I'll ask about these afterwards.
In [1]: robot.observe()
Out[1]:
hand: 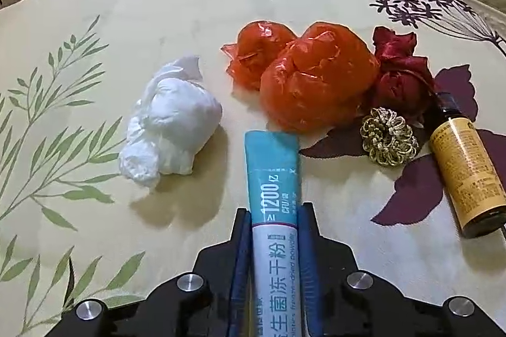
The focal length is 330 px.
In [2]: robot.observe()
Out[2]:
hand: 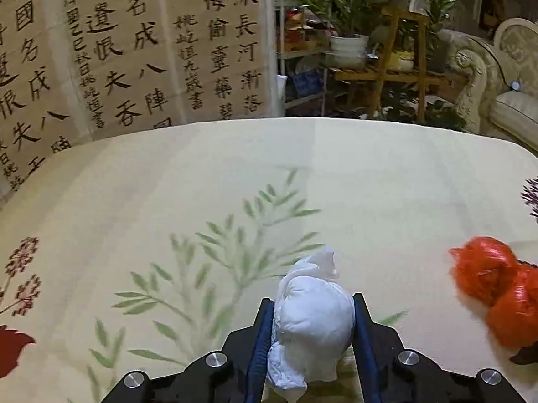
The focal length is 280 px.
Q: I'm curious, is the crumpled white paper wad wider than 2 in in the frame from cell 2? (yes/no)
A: no
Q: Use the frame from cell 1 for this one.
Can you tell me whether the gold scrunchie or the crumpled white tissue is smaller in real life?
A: the gold scrunchie
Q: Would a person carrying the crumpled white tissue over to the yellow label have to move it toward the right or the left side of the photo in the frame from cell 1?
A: right
